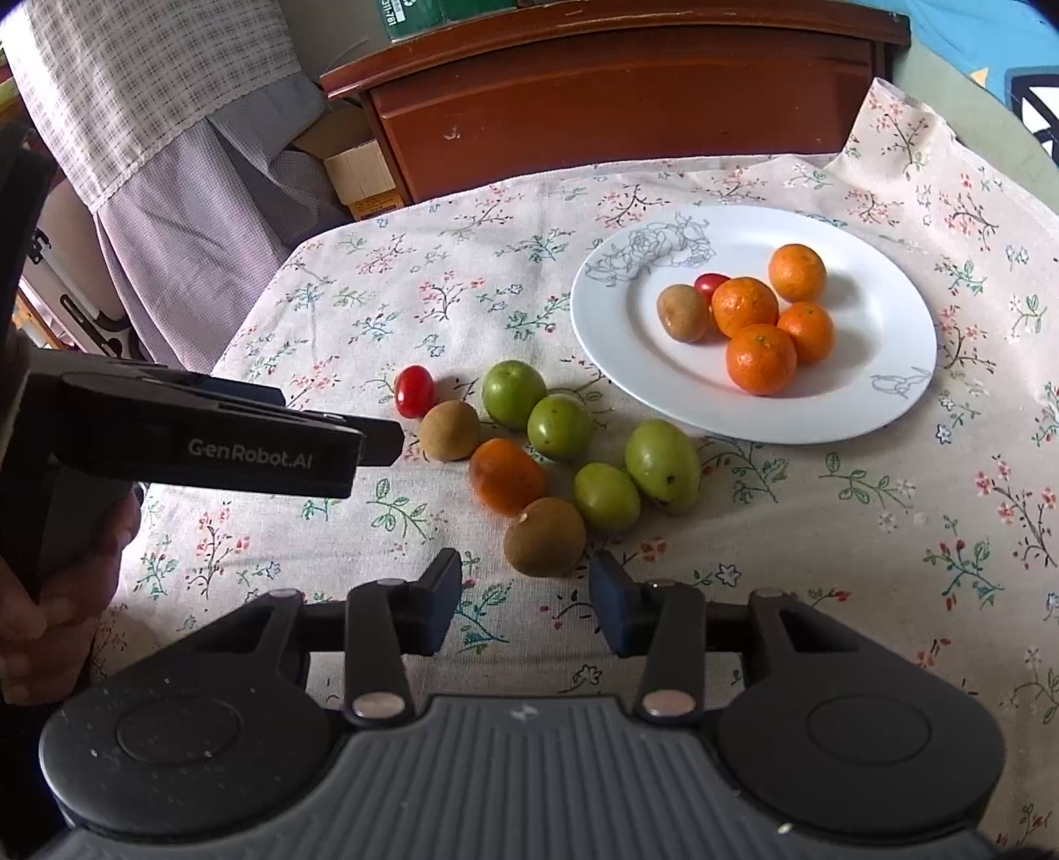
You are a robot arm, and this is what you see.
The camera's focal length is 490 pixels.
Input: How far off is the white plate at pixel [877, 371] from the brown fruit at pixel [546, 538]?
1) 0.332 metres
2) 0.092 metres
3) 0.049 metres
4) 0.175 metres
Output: 4
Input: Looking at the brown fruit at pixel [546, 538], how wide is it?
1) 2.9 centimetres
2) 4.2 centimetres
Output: 1
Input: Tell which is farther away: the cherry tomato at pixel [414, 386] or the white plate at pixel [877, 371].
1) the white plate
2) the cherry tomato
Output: 2
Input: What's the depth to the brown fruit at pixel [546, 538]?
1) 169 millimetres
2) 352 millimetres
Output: 1
